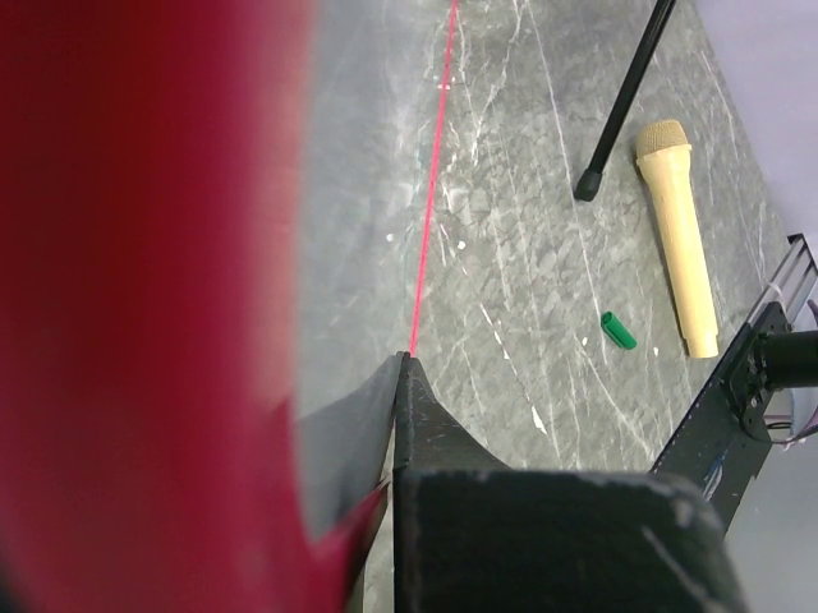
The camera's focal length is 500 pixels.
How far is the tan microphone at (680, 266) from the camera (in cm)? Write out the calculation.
Actual span ≈ 23.1 cm
Opposite edges: (659, 121), (694, 356)
Apparent span = √((694 - 659)² + (356 - 121)²) = 238 px
Depth = focal length · actual span / apparent span = 500 · 23.1 / 238 = 48.5 cm
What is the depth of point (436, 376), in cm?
32.0
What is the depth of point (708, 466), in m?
0.48
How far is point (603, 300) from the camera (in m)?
0.44
